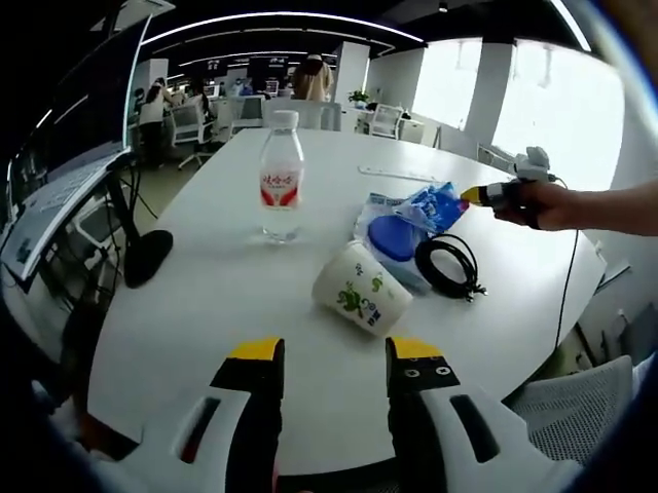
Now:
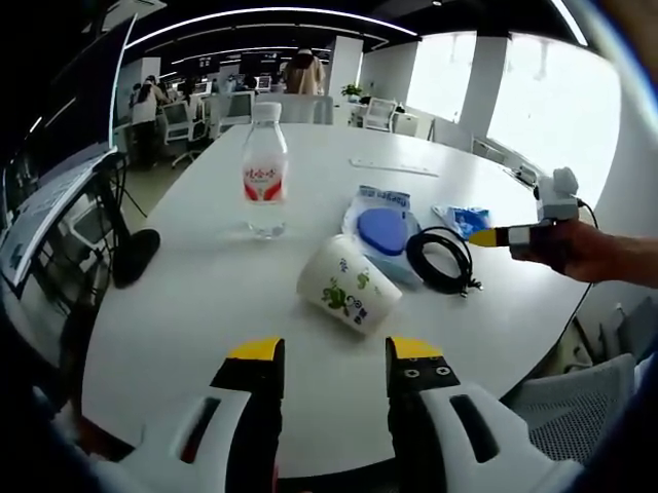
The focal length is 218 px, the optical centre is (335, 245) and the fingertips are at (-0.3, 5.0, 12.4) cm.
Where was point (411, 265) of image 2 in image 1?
[419, 271]
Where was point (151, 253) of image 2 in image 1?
[164, 253]
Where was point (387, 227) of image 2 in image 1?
[396, 234]
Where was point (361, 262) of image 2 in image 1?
[375, 267]
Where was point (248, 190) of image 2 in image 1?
[264, 195]
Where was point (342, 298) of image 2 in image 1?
[357, 301]
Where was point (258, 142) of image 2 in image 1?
[275, 149]
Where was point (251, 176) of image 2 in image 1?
[268, 182]
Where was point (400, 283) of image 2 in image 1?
[410, 288]
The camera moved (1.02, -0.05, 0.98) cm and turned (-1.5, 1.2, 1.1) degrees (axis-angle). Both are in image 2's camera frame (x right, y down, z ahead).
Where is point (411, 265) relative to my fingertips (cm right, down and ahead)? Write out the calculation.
Same point in image 1: (419, 271)
Lens distortion: small
With the camera's turn undone = (419, 271) rotated by (1.5, -1.2, -1.1) degrees = (414, 263)
Shift in x = 414 - 411 = 3 px, too small to triangulate
Depth by eye: about 27.1 cm
Right of the camera: about 9.8 cm
Down from the camera: about 2.7 cm
Offset = (right, down, depth) - fingertips = (9.8, 2.7, 27.1) - (-0.3, 5.0, 12.4) = (10.1, -2.3, 14.7) cm
Between the fingers? no
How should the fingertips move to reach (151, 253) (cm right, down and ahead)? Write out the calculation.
Same point in image 1: (164, 253)
Lens distortion: too large to triangulate
Depth by eye: about 21.8 cm
Right of the camera: about -25.1 cm
Down from the camera: about 1.1 cm
Offset = (right, down, depth) - fingertips = (-25.1, 1.1, 21.8) - (-0.3, 5.0, 12.4) = (-24.8, -3.9, 9.4) cm
Between the fingers? no
